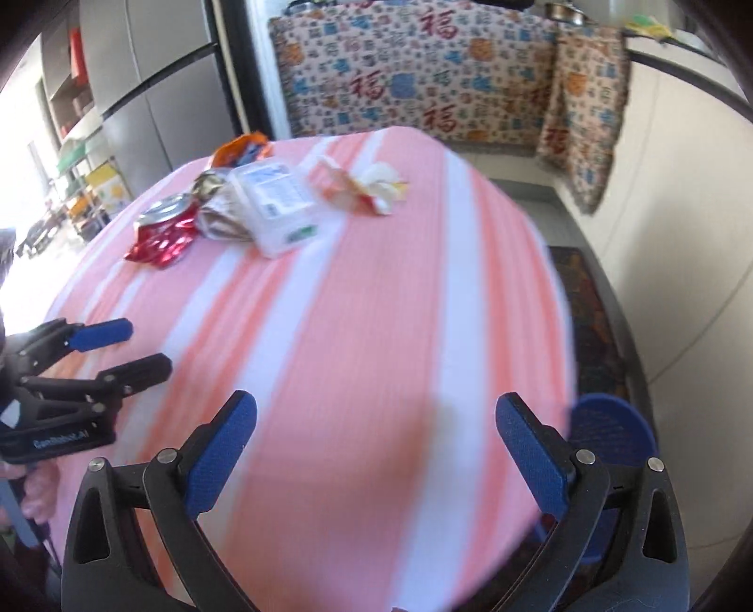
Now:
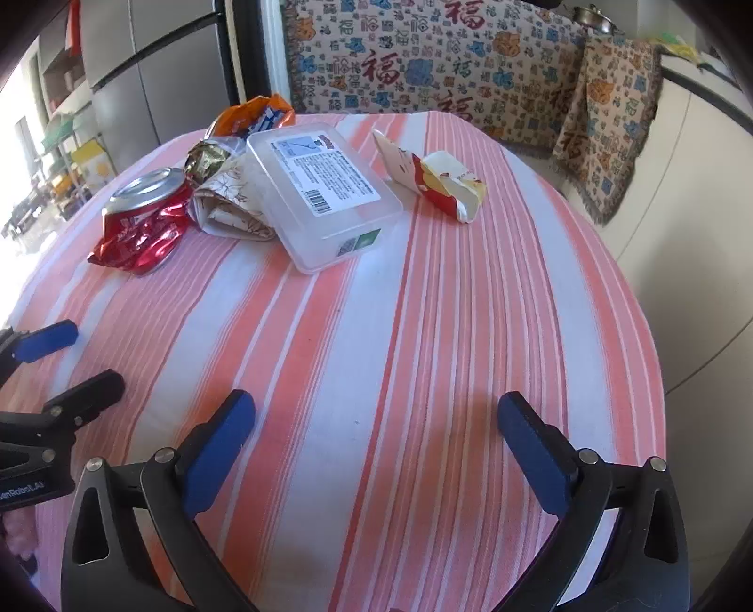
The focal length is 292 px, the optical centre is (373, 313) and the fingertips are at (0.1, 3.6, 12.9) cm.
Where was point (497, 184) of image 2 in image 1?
[426, 183]
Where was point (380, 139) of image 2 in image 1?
[324, 161]
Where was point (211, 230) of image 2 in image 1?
[212, 236]
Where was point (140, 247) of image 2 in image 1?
[162, 249]
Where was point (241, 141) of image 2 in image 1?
[231, 171]
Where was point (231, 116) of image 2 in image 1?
[224, 151]
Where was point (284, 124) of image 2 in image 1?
[264, 155]
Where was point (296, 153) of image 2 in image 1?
[262, 180]
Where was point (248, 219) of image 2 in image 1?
[236, 226]
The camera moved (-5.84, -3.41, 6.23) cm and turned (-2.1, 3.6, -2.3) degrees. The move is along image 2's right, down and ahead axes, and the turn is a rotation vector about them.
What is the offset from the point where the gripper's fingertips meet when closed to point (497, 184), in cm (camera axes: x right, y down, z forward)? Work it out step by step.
Match in image 1: (426, 183)
Lens distortion: too large to triangulate
Depth ≈ 20.3 cm
Right of the camera ≈ 10.0 cm
Down from the camera ≈ -10.4 cm
Offset = (right, down, depth) − fingertips = (10.0, -10.4, 20.3) − (0.1, 3.6, 12.9) = (9.9, -14.0, 7.4) cm
Would the fingertips close on that exact spot? no
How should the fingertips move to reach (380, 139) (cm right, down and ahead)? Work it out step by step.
Match in image 1: (324, 161)
Lens distortion: too large to triangulate
Depth ≈ 16.9 cm
Right of the camera ≈ 0.4 cm
Down from the camera ≈ -11.5 cm
Offset = (right, down, depth) − fingertips = (0.4, -11.5, 16.9) − (0.1, 3.6, 12.9) = (0.3, -15.1, 4.0) cm
Would the fingertips close on that exact spot? no
